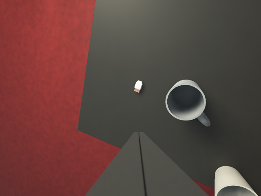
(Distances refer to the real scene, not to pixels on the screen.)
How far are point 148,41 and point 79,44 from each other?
131.3cm

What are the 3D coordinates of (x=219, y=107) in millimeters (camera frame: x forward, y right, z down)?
(344, 201, 21)

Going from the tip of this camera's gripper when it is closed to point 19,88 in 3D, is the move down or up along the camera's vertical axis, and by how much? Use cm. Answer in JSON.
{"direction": "up", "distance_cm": 15.4}

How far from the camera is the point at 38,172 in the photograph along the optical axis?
206.2 cm

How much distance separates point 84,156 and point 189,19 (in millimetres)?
1743

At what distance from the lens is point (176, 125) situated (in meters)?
0.39

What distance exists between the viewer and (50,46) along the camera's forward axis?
162.6 centimetres

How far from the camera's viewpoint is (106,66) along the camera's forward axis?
424 millimetres

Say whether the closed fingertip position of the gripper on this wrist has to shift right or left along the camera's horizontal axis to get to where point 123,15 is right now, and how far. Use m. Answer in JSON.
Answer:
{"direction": "left", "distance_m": 0.025}

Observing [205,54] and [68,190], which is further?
[68,190]

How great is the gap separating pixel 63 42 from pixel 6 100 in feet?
4.04

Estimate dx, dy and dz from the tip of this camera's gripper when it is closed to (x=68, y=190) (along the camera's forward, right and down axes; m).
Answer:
(1.792, -0.789, 1.128)

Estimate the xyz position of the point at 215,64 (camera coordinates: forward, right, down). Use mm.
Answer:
(333, 186, -73)

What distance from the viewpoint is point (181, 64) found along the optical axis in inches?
14.05

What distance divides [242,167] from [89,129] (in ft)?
1.36

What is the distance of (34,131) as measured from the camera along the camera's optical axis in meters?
1.95

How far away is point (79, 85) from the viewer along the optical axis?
1.58 metres

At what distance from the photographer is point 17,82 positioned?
1.91 metres

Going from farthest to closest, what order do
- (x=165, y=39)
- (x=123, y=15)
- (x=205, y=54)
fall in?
1. (x=123, y=15)
2. (x=165, y=39)
3. (x=205, y=54)

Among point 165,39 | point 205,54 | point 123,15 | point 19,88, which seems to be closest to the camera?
point 205,54

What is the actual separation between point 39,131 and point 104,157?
929 millimetres

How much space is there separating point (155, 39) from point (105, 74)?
0.538ft

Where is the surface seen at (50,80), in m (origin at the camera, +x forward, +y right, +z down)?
(1.708, -0.893, -0.194)

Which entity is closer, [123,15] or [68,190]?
[123,15]

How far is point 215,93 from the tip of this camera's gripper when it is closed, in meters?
0.29

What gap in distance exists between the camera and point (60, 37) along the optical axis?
61.53 inches
